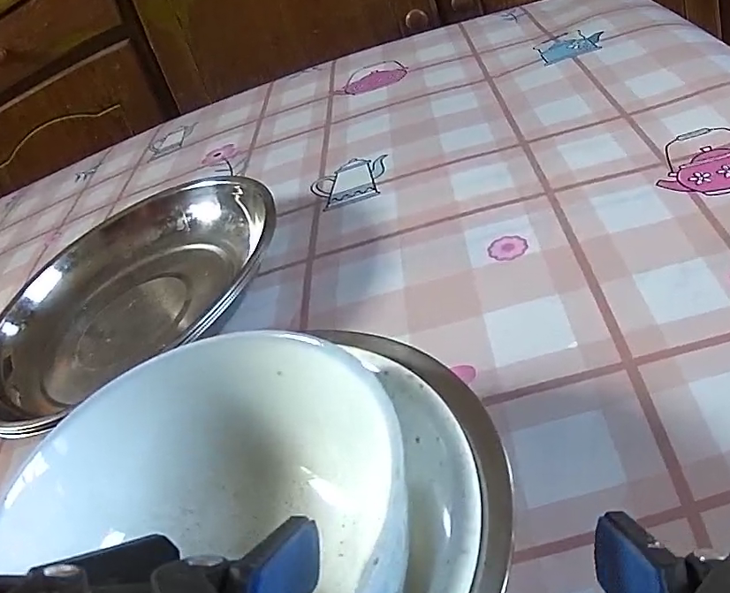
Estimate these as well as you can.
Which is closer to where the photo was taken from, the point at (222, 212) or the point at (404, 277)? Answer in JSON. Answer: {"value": "point at (404, 277)"}
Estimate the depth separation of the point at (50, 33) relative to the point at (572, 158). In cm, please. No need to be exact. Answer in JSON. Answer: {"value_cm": 44}
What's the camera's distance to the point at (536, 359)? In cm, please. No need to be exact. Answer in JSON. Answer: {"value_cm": 25}
